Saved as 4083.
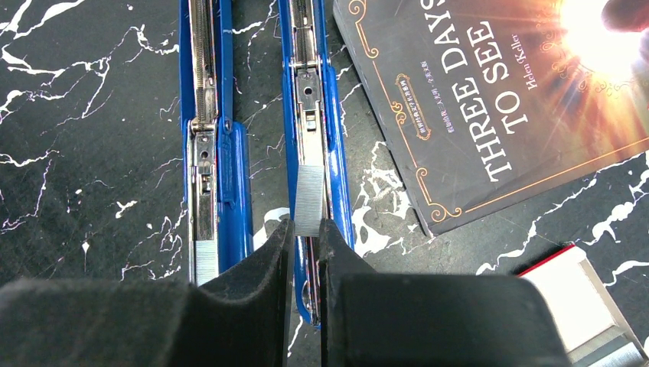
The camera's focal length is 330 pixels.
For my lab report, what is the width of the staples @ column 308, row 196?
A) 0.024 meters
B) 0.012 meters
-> B
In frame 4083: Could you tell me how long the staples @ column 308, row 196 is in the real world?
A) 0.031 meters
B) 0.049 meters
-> A
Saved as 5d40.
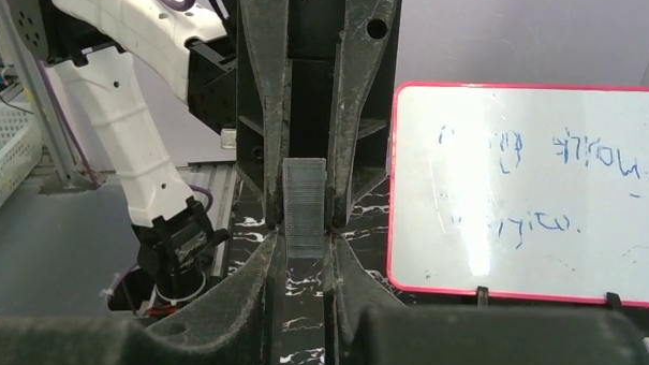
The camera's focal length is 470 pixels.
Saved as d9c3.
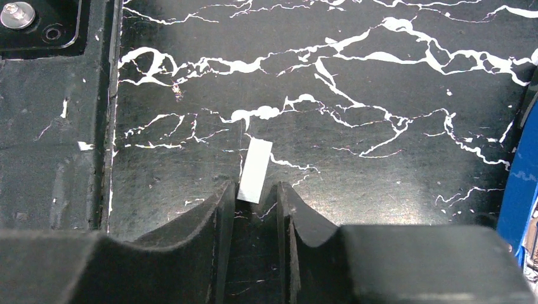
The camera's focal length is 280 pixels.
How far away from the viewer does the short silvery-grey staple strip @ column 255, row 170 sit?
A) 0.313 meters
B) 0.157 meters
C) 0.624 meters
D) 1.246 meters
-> B
